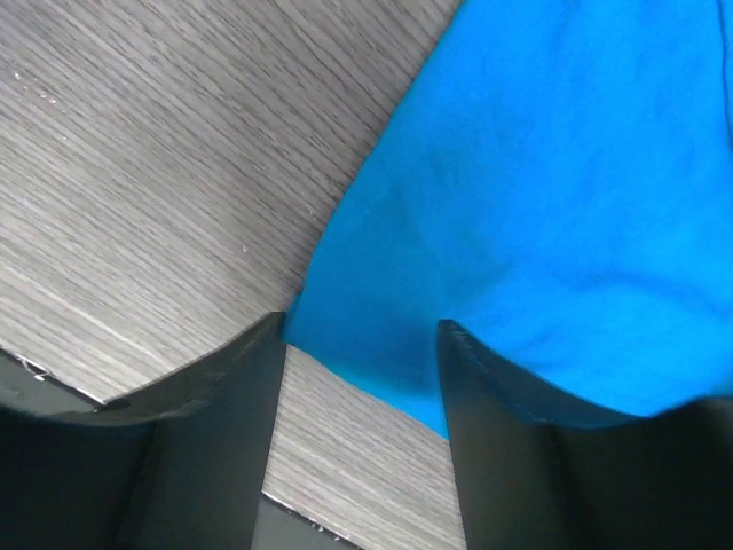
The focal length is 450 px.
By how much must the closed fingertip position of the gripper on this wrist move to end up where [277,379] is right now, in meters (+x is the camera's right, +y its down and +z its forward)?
(-0.025, 0.014, -0.014)

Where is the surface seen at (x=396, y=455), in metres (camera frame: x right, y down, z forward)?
(0.012, 0.075, 0.184)

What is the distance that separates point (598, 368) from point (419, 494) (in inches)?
3.62

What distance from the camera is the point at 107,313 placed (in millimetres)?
149

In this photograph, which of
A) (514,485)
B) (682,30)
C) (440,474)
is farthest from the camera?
(440,474)

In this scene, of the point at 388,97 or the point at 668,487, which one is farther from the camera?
the point at 388,97

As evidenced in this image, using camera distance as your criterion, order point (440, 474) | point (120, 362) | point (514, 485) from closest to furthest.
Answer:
point (514, 485)
point (120, 362)
point (440, 474)

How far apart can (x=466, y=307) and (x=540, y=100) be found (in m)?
0.07

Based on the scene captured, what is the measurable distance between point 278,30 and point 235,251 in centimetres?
6.6

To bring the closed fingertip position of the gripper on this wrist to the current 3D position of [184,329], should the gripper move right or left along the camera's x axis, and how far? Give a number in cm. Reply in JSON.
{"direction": "left", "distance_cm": 6.0}

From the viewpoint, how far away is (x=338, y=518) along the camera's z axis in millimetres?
196

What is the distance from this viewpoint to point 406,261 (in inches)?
5.81

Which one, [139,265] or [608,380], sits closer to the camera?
[139,265]

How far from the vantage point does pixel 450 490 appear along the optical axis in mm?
195

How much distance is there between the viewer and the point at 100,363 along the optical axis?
0.16 meters

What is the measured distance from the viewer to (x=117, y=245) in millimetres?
141

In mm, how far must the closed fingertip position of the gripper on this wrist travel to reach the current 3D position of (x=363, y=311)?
7

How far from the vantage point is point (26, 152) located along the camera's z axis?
0.419ft

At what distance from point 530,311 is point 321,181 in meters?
0.09

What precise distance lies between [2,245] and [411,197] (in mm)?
128

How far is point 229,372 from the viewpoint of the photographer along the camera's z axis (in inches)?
3.65

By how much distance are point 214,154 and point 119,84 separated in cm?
3.0

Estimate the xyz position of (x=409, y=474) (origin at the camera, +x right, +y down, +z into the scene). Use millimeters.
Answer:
(17, 85, 189)

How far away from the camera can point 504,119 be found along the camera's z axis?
13.2cm

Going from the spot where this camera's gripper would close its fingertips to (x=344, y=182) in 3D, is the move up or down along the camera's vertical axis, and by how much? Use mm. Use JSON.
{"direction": "up", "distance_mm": 46}

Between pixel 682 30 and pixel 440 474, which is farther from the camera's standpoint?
pixel 440 474

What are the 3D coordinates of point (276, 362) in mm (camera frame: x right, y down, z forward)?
(-27, 26, 133)
